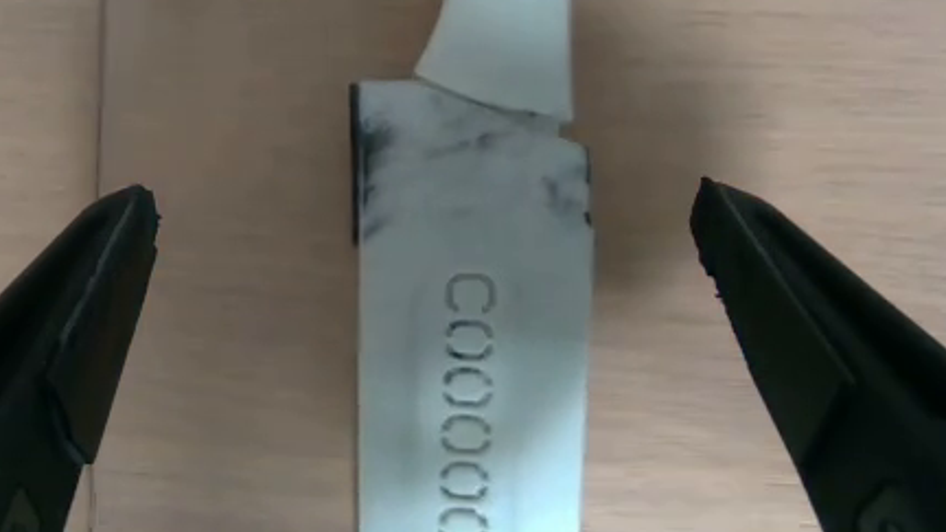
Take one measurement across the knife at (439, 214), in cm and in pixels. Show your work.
True size ≈ 4.7 cm
Edges: (355, 216), (587, 211)
Size in pixels = √((587 − 355)² + (216 − 211)²) = 232 px
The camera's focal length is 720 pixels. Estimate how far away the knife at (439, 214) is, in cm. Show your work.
Depth = focal length × true size / size in pixels = 720 × 4.7 / 232 = 14.6 cm
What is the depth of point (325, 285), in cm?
15.7
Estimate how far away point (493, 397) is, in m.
0.145
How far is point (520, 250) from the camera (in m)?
0.144
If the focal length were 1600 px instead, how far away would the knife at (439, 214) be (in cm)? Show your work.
Depth = focal length × true size / size in pixels = 1600 × 4.7 / 232 = 32.4 cm
